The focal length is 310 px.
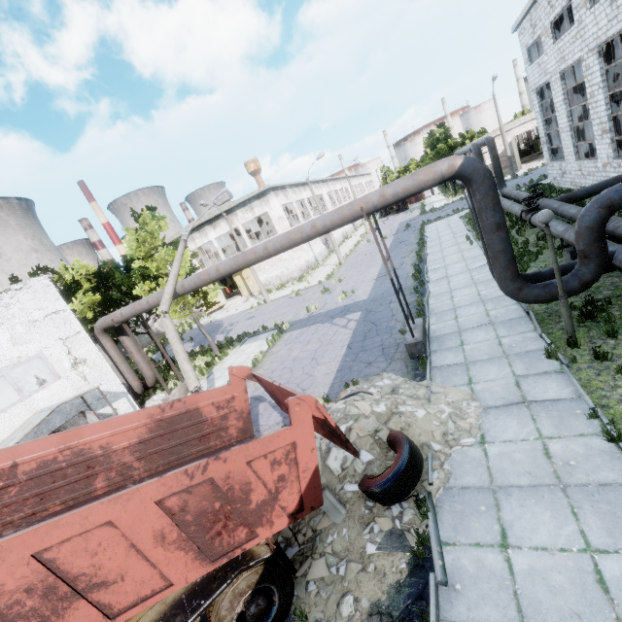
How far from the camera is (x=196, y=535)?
4.00 m

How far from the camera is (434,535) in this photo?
5.05 metres

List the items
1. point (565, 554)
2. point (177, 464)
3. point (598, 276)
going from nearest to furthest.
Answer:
point (565, 554)
point (177, 464)
point (598, 276)

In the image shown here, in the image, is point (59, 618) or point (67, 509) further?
point (67, 509)

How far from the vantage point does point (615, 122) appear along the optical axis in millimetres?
14758

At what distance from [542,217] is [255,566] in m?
8.61

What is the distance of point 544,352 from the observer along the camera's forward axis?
313 inches

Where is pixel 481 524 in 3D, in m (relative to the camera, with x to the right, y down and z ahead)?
(2.75, 3.44, 5.02)

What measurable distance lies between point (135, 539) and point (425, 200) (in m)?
58.3

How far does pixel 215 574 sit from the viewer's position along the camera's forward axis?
14.8ft

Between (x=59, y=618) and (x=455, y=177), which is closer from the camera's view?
(x=59, y=618)

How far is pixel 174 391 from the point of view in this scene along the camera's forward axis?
15.8 m

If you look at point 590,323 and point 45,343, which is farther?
point 45,343

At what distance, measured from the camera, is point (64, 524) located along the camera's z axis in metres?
3.27

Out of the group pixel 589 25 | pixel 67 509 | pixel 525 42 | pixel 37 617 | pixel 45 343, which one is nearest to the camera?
pixel 37 617

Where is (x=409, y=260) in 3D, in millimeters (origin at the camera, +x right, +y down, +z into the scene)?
(6914, -3508, 21797)

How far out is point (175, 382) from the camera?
17.5 m

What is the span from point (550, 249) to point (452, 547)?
21.3 feet

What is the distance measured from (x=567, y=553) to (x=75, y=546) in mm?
6161

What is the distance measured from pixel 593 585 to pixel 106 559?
5.87 metres

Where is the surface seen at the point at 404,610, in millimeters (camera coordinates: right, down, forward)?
(1326, 4240, 4398)

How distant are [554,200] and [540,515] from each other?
16024mm

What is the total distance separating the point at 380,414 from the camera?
7.08 meters
